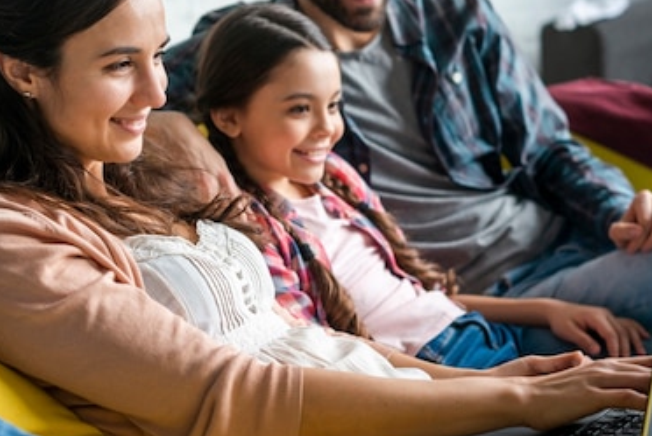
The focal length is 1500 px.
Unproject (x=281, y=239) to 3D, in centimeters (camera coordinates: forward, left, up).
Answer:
(188, 6, -3)

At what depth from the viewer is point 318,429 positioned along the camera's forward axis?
1460 millimetres

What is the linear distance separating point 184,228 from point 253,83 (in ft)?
1.06

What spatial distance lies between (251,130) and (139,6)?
15.8 inches

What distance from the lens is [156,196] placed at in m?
1.77

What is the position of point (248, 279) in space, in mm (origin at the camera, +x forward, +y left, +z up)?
(1676, 87, -68)

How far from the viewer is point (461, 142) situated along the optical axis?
2.40 m

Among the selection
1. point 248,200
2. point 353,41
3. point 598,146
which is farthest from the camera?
point 598,146

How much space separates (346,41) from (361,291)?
20.5 inches

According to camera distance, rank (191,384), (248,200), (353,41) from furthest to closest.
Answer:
(353,41) > (248,200) > (191,384)

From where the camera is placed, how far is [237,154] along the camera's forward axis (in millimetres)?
2018

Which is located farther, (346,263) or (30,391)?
(346,263)

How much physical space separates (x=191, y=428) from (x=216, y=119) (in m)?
0.67

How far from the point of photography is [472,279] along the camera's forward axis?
2.37 m

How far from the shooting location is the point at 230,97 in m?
2.00

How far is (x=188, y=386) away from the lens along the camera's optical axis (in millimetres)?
1428

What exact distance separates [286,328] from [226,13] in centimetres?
69

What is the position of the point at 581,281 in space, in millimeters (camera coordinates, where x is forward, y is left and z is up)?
(2189, -374, -93)

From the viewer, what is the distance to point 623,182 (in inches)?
97.4

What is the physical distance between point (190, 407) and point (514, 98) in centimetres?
118

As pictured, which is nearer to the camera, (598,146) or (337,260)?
(337,260)

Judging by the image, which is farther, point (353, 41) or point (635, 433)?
point (353, 41)

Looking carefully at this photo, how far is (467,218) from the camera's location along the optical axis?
2.37 m
